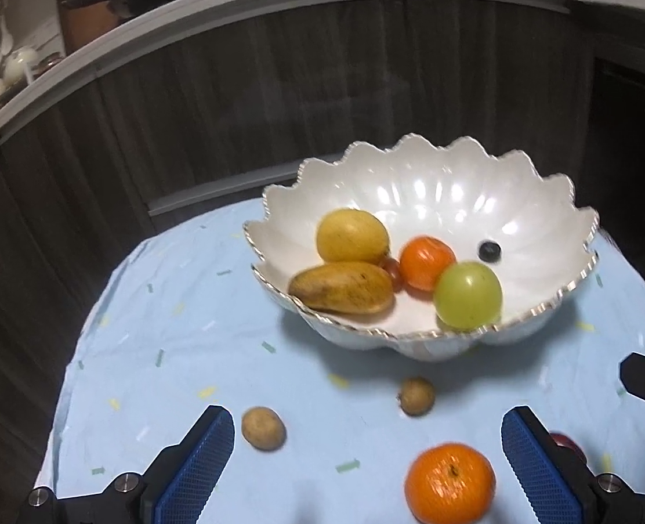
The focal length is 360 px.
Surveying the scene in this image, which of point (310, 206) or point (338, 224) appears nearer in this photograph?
point (338, 224)

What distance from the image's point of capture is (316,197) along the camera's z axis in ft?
1.180

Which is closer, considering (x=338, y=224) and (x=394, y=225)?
(x=338, y=224)

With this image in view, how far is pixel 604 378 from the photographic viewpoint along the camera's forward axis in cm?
17.8

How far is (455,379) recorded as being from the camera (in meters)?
0.213

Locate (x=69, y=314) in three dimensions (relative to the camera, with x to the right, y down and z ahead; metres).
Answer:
(-0.735, 0.118, 0.831)

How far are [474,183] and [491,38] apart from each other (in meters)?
0.429

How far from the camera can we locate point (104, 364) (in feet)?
0.918

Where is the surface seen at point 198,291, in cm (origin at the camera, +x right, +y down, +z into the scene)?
(-12.4, 2.6, 34.0)

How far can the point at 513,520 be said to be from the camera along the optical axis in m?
0.131

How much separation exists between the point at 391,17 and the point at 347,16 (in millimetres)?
76

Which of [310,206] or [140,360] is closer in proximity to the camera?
[140,360]

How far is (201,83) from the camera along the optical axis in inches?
22.91

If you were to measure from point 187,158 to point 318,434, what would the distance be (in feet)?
2.063

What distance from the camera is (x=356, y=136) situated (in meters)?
0.670

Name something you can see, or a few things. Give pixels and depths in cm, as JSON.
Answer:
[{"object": "dark berry", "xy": [489, 250], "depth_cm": 28.4}, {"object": "mango", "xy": [343, 288], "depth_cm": 24.1}, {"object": "cloth", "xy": [232, 323], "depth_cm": 29.5}, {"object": "lemon", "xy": [352, 236], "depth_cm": 27.3}, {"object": "white scalloped bowl", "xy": [534, 219], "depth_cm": 28.9}, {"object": "green apple", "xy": [468, 295], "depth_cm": 21.5}]

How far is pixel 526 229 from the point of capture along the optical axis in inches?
11.53

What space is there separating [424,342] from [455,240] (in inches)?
7.18
